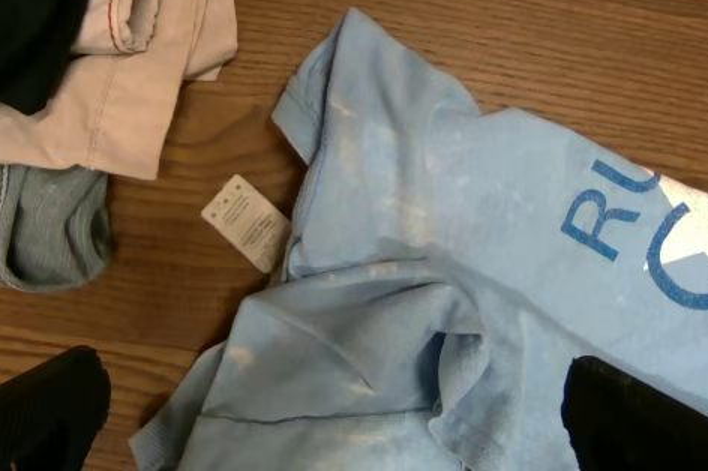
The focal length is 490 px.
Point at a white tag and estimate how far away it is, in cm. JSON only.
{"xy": [242, 215], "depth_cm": 23.3}
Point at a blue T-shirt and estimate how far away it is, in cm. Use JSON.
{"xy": [503, 254], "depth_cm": 24.0}
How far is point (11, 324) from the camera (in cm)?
22.6
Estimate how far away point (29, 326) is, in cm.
22.6
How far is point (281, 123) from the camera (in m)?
0.215
